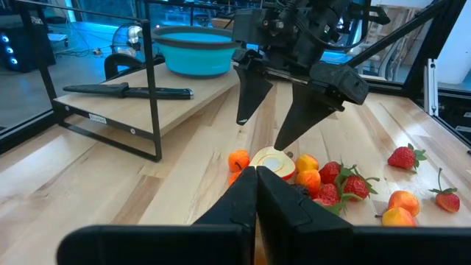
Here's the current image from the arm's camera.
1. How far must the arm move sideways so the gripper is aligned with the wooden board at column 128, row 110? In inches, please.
left by 7.0in
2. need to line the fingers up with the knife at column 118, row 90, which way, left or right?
left
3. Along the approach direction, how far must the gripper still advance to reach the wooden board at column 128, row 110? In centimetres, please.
25.7cm
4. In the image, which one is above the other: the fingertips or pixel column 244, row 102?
pixel column 244, row 102
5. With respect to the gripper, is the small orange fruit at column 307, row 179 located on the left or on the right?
right
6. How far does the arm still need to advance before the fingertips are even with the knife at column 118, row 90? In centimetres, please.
29.8cm
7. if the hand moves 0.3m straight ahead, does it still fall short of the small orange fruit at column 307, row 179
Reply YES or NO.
NO
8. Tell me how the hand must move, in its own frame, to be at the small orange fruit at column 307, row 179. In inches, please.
right by 3.0in, down by 3.8in, forward by 6.4in
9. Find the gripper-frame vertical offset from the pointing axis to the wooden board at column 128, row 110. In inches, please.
down by 1.3in
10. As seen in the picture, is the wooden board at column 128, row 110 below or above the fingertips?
above
